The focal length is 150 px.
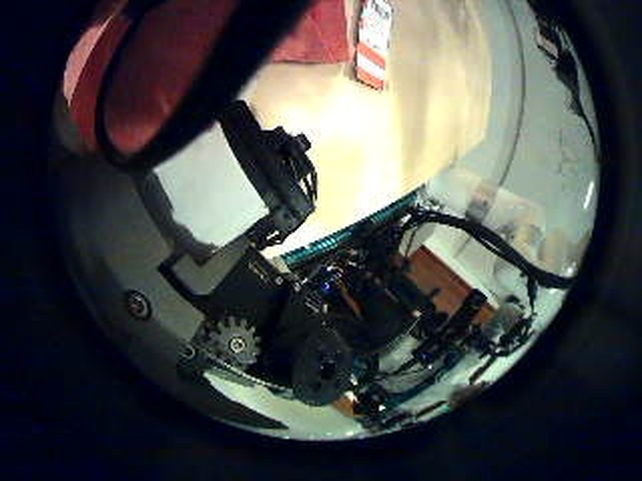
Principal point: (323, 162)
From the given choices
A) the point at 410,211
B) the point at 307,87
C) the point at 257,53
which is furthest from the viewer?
the point at 410,211

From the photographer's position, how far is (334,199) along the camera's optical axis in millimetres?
150

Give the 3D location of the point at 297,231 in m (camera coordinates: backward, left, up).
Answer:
(-0.147, 0.026, -0.071)

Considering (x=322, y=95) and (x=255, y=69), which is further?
(x=322, y=95)

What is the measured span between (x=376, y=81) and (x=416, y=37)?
88 mm

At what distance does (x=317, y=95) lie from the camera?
0.339 ft

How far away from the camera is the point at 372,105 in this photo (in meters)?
0.13

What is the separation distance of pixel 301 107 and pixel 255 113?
1.24 inches

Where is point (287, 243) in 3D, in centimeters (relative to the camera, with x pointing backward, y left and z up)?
(-14.7, 3.8, -8.6)

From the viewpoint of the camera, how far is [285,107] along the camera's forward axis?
0.10m

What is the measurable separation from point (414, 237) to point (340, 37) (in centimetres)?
122.5

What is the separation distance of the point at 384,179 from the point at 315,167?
0.09 metres

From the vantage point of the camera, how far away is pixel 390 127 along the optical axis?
146mm

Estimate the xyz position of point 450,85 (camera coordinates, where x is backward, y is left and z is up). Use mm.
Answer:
(-172, -196, 120)

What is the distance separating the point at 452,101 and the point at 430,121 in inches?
3.18

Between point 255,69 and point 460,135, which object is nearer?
point 255,69

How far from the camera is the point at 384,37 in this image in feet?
0.34

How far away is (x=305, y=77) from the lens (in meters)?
0.10

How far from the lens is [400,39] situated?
0.11 meters

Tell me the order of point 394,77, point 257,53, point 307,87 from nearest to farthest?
point 257,53
point 307,87
point 394,77

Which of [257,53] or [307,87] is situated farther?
[307,87]

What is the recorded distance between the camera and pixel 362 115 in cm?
12.6

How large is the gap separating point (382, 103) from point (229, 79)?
12.4cm
